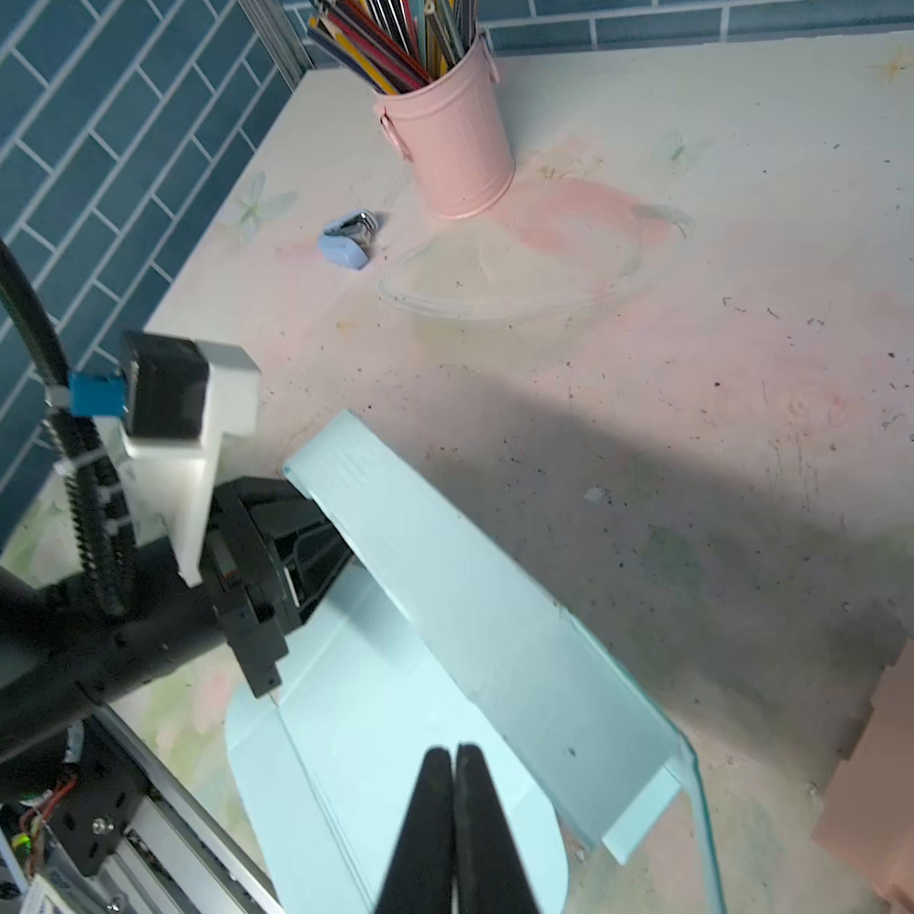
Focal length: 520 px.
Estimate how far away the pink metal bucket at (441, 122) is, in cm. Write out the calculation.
Physical span ≈ 10.9 cm
Edge pixels: (433, 83), (500, 196)
Span in pixels = √((500 - 433)² + (196 - 83)²) = 131 px
Distance = focal length · physical span / span in pixels = 520 · 10.9 / 131 = 43.3 cm
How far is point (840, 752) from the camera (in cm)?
25.7
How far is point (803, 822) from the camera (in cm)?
25.3
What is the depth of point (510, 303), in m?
0.43
